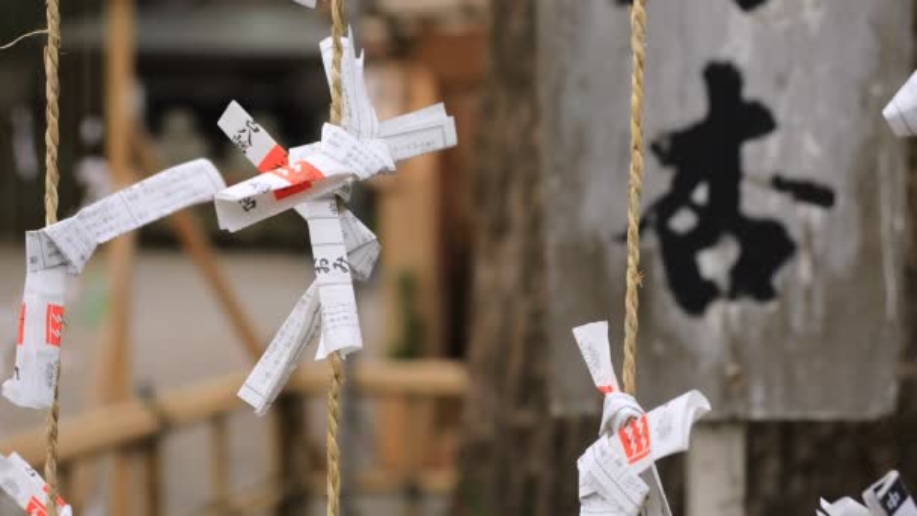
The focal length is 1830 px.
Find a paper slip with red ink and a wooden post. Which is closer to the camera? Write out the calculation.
Paper slip with red ink: at (300, 180), depth ≈ 77.2 cm
Wooden post: at (410, 269), depth ≈ 339.1 cm
Comparison: 77.2 < 339.1
Closer to the camera: paper slip with red ink
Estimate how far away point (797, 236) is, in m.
1.06
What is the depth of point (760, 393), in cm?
106.0
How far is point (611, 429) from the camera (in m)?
0.78
